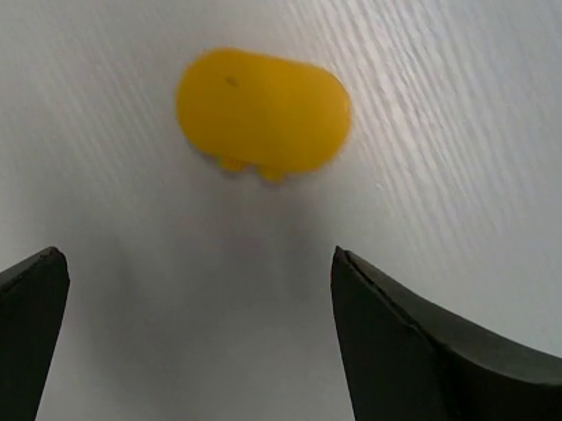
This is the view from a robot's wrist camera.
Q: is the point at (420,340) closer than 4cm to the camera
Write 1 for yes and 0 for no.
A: 0
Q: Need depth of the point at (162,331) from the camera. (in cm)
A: I'd say 24.0cm.
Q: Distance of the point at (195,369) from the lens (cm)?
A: The depth is 24.3cm.
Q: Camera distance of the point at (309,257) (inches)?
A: Around 9.1in.
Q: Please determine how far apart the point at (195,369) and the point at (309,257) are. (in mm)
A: About 74mm apart.
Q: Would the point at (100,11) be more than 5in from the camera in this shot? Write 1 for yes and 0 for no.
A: 1
